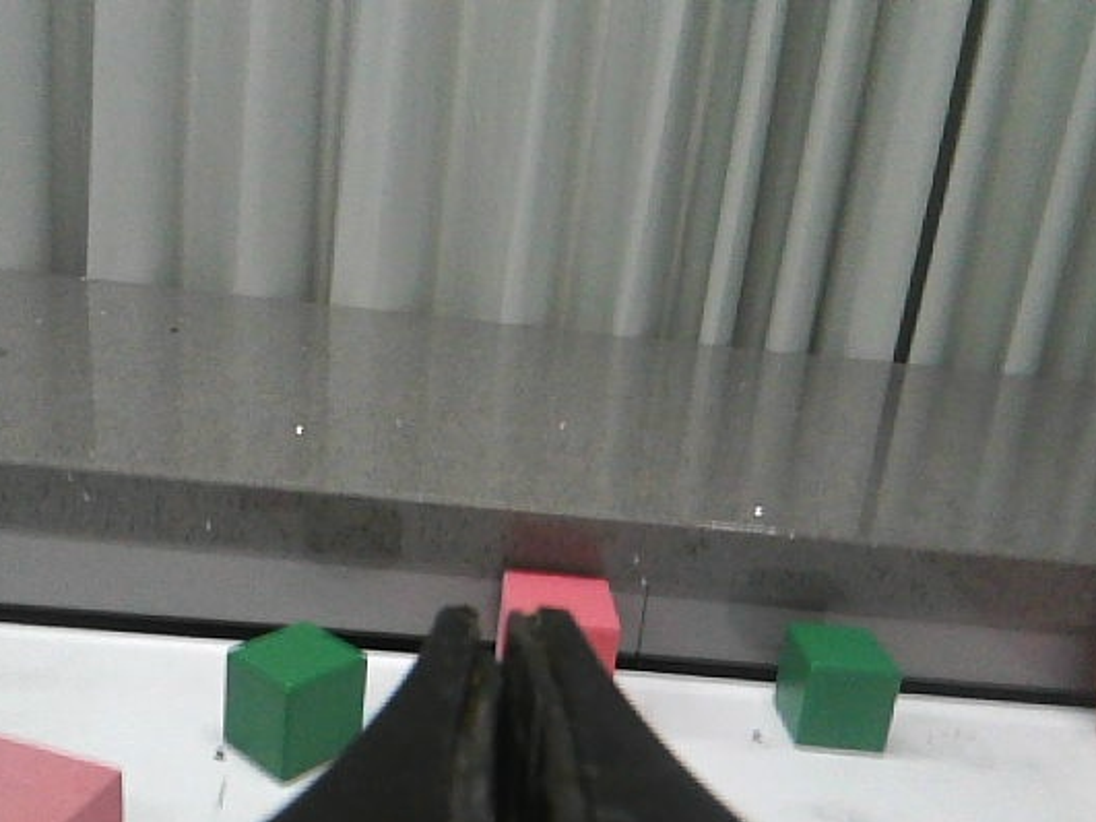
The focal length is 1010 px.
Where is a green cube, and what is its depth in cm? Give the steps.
Location: (296, 680)
Edges: (295, 624), (295, 775)
Size in the image = 775 − 624 = 151 px
Real size ≈ 7.2 cm
Depth = focal length × real size ÷ size in the image = 1010 × 7.2 ÷ 151 = 48.2 cm
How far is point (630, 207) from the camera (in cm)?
115.0
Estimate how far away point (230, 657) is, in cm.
47.8
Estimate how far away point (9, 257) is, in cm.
114.7
